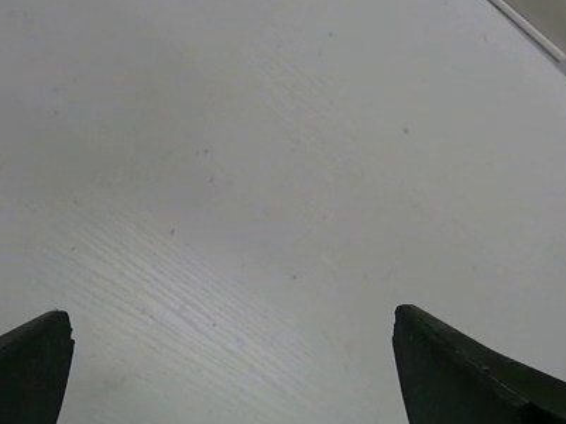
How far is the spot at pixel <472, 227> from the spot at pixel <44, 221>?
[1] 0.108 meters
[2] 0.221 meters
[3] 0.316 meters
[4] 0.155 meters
3
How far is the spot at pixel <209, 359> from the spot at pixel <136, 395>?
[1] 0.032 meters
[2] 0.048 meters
2
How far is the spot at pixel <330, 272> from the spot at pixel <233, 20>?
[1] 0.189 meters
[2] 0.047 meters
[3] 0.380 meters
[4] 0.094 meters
1
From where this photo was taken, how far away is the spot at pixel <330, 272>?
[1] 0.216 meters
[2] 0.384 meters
2
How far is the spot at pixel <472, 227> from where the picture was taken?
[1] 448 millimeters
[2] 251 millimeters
1
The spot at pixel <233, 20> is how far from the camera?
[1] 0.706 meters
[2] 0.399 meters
2
